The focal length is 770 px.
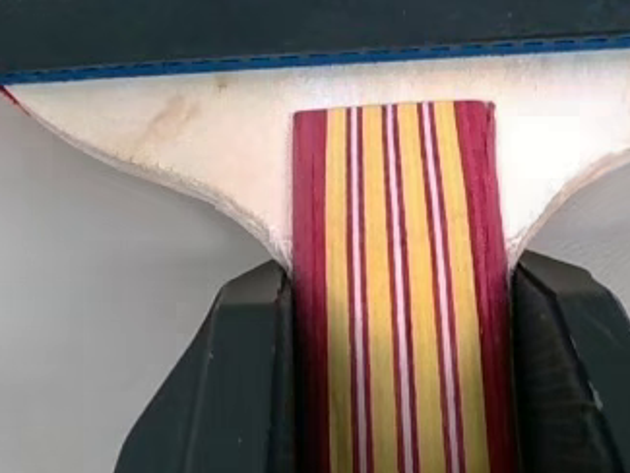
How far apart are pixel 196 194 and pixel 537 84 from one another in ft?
0.150

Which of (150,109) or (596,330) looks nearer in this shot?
(596,330)

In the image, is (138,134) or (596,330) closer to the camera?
(596,330)

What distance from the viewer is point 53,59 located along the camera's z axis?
10.0 cm

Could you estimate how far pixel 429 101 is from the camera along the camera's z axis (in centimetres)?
9.3

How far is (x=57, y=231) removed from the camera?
0.112 metres

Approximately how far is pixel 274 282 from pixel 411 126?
0.083ft

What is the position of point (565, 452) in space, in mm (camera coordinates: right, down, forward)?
(22, 19, 68)

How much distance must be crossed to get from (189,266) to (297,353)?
34 mm

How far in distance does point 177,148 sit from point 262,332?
0.114 ft

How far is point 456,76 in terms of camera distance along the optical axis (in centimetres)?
9.6

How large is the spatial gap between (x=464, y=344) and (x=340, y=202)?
2.1 cm

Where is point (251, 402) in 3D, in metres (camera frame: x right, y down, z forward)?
(-0.005, 0.014, 0.066)

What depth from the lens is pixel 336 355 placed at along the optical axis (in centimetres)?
8.1

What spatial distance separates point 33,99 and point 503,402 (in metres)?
0.069

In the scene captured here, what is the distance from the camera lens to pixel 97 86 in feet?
0.327

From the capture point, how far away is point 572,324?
2.80 inches

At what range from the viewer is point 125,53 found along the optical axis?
10.0 centimetres

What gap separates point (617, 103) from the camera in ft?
0.310

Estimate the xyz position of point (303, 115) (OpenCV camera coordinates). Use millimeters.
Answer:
(-1, -15, 96)
